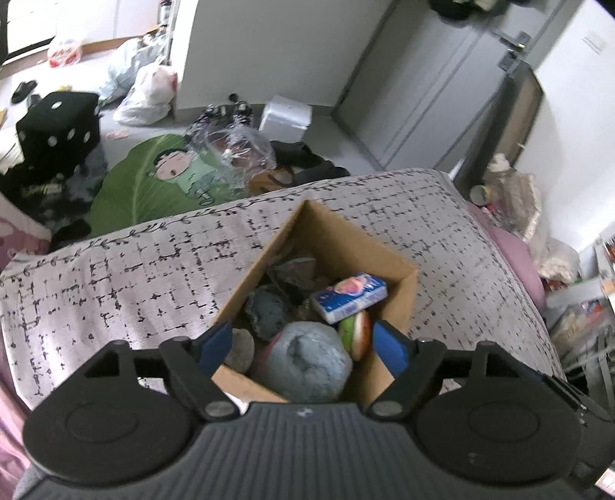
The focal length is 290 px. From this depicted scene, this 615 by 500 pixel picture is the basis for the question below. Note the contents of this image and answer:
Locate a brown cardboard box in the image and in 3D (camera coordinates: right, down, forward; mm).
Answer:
(400, 285), at (110, 32, 314)

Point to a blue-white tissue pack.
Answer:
(348, 296)

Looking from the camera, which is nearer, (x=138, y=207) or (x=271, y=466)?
(x=271, y=466)

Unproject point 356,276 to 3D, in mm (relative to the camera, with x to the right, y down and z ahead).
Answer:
(60, 22, 324)

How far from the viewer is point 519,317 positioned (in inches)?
18.41

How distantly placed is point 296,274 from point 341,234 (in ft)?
0.22

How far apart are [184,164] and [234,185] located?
0.21 metres

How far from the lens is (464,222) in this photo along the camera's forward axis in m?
0.55

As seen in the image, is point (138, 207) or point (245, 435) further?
point (138, 207)

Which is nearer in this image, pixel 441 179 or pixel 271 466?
pixel 271 466

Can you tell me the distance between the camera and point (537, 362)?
41.3 centimetres

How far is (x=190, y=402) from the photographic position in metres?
0.06

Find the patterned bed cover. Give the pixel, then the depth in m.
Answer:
(115, 277), 0.261 m

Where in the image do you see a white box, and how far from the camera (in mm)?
(286,115), 1125 mm

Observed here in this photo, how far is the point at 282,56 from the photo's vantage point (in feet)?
3.44

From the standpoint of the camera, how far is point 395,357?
0.12m

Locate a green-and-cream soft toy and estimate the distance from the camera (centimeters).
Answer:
[356,333], 27.8 centimeters

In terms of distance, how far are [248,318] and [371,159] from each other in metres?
1.32

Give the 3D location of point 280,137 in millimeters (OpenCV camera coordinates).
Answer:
(-104, -512, 1155)

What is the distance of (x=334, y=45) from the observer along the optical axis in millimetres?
1100

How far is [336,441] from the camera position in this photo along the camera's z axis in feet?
0.16

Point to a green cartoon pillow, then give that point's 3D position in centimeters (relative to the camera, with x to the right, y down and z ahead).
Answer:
[162,181], at (-49.2, -26.2, 88.1)

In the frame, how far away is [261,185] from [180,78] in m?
0.59
